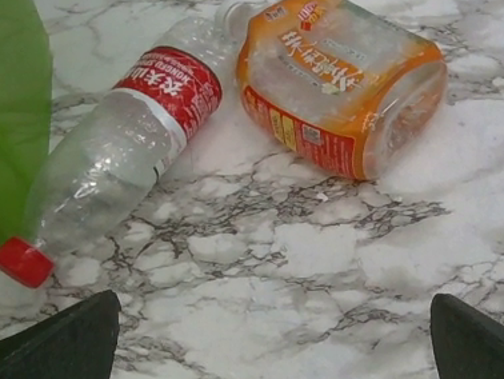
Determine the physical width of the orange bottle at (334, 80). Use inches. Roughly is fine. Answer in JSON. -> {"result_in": 6}
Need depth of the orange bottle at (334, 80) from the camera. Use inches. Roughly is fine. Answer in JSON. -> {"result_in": 15}
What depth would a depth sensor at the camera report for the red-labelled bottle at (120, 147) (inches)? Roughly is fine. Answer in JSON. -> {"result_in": 13}
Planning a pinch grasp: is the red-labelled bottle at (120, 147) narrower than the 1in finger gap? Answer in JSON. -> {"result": false}
